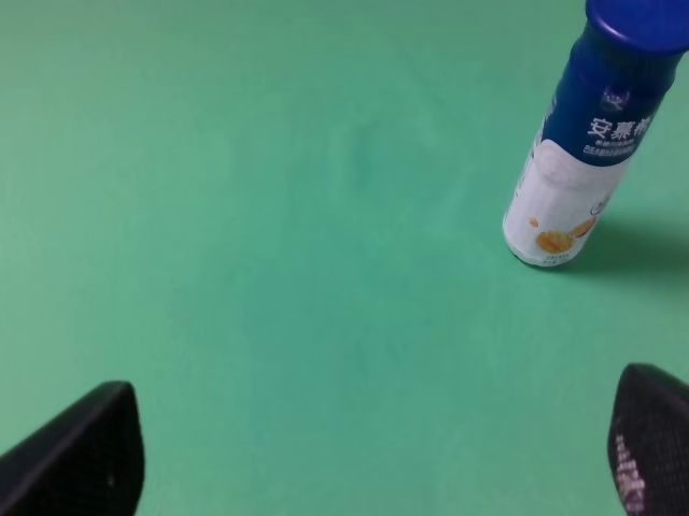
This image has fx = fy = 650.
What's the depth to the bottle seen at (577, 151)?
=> Looks like 29.3cm.
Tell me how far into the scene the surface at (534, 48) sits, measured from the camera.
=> Roughly 50.7cm.
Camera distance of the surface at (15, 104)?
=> About 45.2cm from the camera.
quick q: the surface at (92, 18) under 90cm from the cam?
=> Yes
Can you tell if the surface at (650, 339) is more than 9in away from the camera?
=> Yes
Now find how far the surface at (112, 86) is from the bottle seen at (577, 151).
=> It's about 32.9cm.
